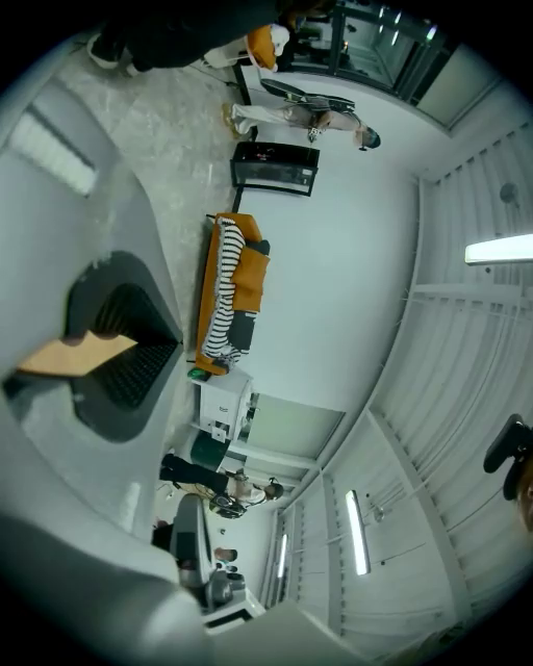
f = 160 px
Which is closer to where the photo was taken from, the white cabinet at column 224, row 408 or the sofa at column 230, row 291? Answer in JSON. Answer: {"value": "sofa"}
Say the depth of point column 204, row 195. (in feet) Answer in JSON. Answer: {"value_ft": 3.5}
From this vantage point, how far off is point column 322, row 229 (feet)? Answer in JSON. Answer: {"value_ft": 5.0}
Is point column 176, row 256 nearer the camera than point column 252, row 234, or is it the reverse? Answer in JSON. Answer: {"value": "point column 176, row 256"}
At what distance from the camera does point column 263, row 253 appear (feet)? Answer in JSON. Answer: {"value_ft": 5.3}
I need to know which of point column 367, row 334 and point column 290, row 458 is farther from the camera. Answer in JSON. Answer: {"value": "point column 290, row 458"}
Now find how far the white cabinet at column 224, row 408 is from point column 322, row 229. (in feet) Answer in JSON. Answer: {"value_ft": 7.8}
